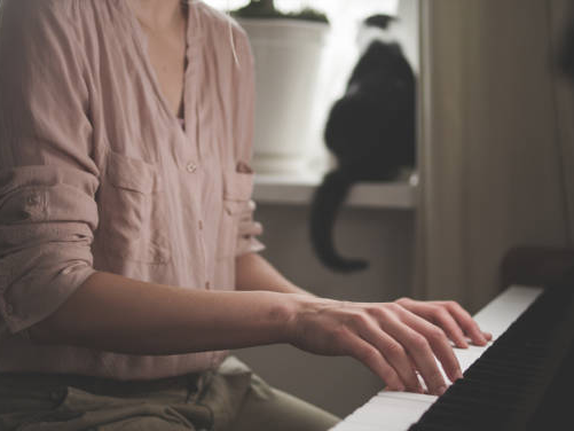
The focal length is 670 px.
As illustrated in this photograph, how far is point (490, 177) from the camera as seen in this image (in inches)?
51.8

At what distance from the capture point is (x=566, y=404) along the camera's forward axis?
0.44m

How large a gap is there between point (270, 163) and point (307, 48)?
0.29m

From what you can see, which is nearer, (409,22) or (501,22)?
(501,22)

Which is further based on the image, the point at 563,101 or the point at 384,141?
the point at 384,141

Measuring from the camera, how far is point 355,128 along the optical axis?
1444 mm

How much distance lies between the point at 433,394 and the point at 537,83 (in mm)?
908

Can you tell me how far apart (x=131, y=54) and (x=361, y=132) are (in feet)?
2.42

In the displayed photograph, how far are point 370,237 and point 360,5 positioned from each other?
60 cm

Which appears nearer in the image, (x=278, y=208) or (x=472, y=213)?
(x=472, y=213)

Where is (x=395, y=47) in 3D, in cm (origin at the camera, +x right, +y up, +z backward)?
(24, 37, -149)

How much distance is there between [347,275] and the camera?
5.39 ft

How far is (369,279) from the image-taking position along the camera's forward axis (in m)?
1.62

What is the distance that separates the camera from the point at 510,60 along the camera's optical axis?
1.29 metres

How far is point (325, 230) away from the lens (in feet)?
4.77

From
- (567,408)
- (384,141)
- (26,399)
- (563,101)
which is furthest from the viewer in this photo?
(384,141)

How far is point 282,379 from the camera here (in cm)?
174

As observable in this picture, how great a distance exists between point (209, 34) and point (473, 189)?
637mm

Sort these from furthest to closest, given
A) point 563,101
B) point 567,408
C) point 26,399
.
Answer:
1. point 563,101
2. point 26,399
3. point 567,408

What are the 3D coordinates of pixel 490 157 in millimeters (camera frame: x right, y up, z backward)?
(401, 114, -1314)

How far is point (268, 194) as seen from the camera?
61.1 inches

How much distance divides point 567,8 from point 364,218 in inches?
25.4

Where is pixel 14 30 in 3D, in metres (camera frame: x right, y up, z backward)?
(-0.27, 0.18, -0.68)
